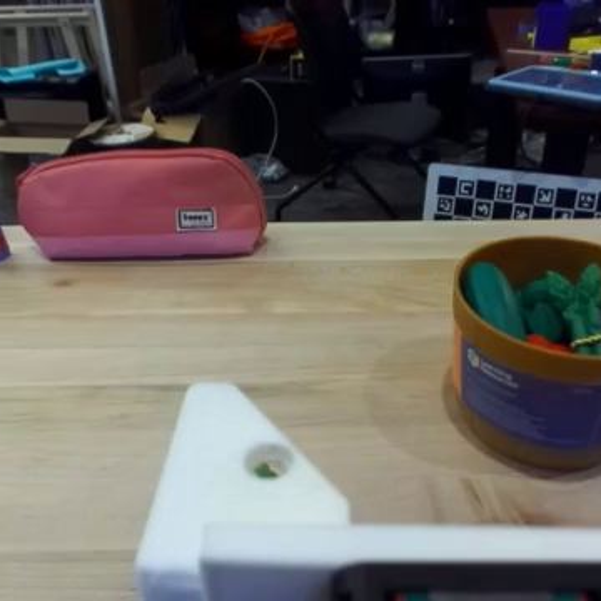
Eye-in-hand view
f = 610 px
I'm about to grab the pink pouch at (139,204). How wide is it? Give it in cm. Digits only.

10.3

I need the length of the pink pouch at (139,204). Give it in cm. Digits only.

23.4

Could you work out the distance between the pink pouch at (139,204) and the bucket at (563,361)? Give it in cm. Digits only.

41.9

